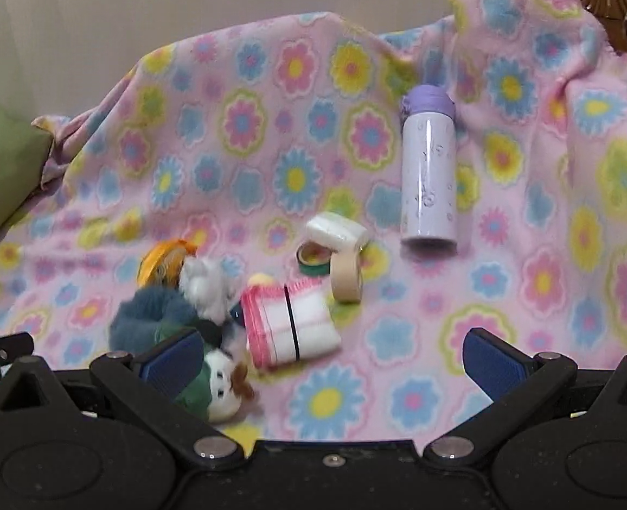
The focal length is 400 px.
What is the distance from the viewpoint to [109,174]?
21.62 inches

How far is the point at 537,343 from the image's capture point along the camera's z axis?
294 millimetres

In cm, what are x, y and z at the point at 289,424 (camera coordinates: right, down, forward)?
(-1.9, 12.8, 28.9)

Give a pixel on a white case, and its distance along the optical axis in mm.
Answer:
(337, 233), 425 mm

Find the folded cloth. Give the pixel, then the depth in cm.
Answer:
(291, 325), 32.6 cm

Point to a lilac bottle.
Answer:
(427, 178)

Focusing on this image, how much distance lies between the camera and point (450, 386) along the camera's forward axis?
287 millimetres

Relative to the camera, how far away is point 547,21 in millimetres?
316

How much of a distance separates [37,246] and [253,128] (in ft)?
1.214

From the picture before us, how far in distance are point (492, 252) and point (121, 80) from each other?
0.550 m

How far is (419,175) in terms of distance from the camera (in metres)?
0.409

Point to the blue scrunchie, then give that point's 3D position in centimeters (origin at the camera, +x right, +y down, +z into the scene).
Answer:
(147, 314), at (-15.9, 5.8, 36.5)

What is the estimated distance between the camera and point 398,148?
0.459 metres

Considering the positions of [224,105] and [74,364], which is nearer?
[74,364]

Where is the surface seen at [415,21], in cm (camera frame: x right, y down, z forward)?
(12.5, -29.3, 44.0)

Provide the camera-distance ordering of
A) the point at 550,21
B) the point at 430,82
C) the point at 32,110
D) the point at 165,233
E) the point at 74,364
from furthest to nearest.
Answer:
1. the point at 32,110
2. the point at 165,233
3. the point at 430,82
4. the point at 74,364
5. the point at 550,21

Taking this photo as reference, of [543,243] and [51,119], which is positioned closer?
[543,243]

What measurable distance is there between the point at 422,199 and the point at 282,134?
188mm

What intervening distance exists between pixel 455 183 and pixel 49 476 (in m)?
0.430

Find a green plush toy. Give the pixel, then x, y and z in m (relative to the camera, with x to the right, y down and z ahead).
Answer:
(212, 390), at (-0.073, 0.098, 0.277)

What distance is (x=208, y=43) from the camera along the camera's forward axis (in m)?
0.459

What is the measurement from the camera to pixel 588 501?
0.125 feet
